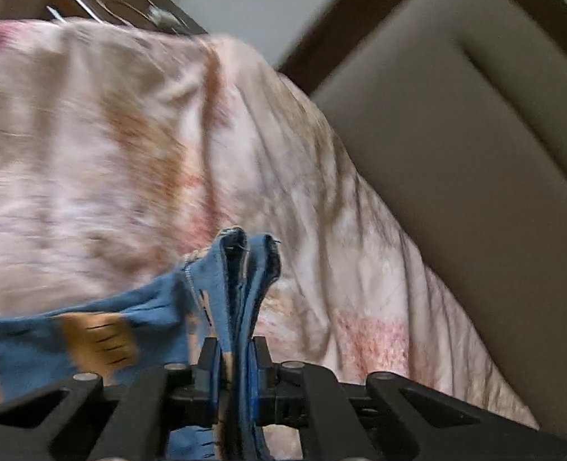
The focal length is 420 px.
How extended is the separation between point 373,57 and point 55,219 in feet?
2.109

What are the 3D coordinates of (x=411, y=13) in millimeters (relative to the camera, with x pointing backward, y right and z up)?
(-665, 242, 394)

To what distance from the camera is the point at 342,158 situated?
2.041 feet

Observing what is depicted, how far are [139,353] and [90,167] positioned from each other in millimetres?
155

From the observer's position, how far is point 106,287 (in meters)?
0.257

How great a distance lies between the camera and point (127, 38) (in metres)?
0.418

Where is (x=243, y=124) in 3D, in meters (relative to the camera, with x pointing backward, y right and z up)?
(-0.499, -0.048, 0.130)

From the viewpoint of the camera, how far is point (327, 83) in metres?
0.769

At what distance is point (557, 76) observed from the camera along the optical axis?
0.577 meters

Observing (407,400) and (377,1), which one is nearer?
(407,400)

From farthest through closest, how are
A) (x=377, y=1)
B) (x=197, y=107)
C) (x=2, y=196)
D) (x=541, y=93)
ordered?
(x=377, y=1)
(x=541, y=93)
(x=197, y=107)
(x=2, y=196)

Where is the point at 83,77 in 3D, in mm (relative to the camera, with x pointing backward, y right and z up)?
(-340, -183, 147)

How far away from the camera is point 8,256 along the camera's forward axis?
22.0 cm

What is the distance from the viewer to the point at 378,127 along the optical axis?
0.741 meters

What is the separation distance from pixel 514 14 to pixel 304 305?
63.5cm

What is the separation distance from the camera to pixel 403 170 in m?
0.737

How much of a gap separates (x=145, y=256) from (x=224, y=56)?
0.416 metres

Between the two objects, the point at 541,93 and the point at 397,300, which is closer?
the point at 397,300

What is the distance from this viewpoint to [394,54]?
696mm

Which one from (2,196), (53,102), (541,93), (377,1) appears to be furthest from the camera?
(377,1)

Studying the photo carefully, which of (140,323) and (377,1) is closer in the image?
(140,323)

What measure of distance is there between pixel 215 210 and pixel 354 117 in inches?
18.17

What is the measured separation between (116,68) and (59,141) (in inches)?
4.88
